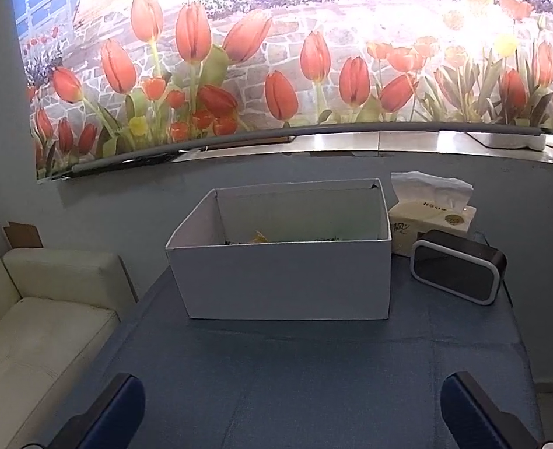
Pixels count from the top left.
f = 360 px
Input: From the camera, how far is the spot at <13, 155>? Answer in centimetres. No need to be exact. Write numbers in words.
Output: One hundred one centimetres.
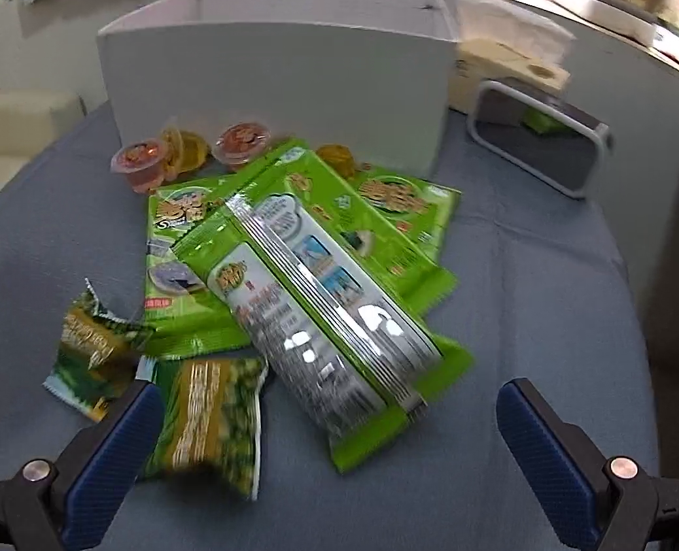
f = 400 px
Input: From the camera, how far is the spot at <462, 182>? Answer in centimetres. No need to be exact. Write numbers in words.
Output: Thirty-two centimetres.
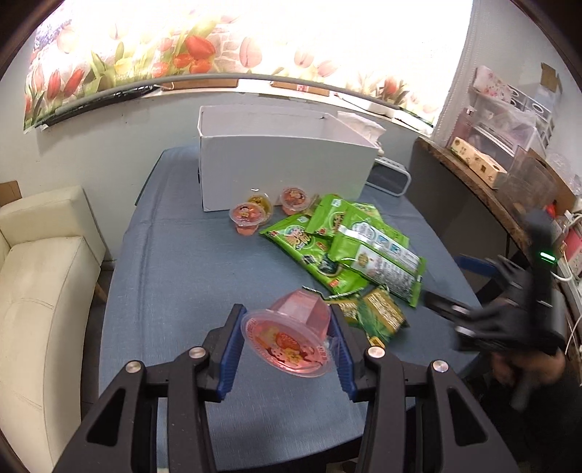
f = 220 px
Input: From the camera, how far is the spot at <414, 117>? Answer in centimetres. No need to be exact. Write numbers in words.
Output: Sixty-six centimetres.
